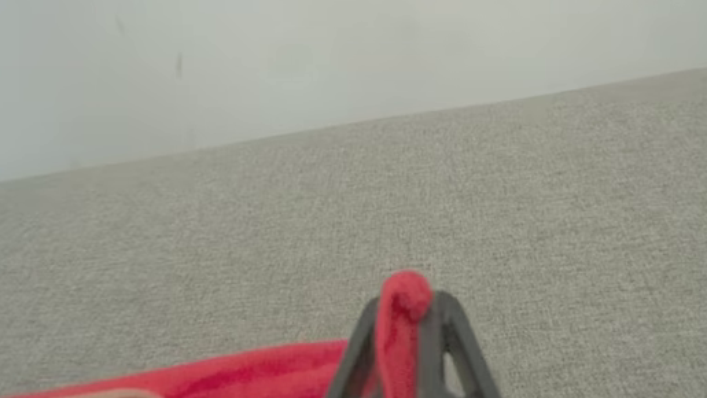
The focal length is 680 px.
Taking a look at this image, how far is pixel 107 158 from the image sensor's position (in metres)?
0.602

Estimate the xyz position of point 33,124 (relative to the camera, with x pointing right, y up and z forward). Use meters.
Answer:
(-0.259, 0.059, 0.597)

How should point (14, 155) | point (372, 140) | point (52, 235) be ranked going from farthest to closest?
1. point (14, 155)
2. point (372, 140)
3. point (52, 235)

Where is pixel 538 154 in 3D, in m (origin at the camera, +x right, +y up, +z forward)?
(0.082, 0.020, 0.294)

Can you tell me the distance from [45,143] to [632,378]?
550mm

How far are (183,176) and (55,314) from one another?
0.121m

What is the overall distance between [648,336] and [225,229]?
177mm

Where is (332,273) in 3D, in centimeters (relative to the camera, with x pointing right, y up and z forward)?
(-0.7, -2.7, 24.3)

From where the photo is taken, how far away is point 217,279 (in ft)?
0.842

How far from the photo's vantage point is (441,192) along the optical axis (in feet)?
0.918

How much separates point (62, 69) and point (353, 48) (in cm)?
22.9

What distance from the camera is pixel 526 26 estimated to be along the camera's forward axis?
0.513m

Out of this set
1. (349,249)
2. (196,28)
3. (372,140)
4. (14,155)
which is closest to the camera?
(349,249)

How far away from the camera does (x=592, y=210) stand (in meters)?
0.245

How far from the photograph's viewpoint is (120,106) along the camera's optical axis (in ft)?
1.902

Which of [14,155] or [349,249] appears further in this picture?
[14,155]

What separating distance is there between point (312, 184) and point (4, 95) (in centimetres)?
38.2

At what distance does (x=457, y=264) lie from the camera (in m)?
0.232

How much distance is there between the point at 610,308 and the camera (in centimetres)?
19.7

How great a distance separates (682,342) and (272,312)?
13.2 cm

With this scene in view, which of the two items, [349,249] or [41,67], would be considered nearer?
[349,249]

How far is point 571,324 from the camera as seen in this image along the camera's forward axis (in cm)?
19.4

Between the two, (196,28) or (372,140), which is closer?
(372,140)
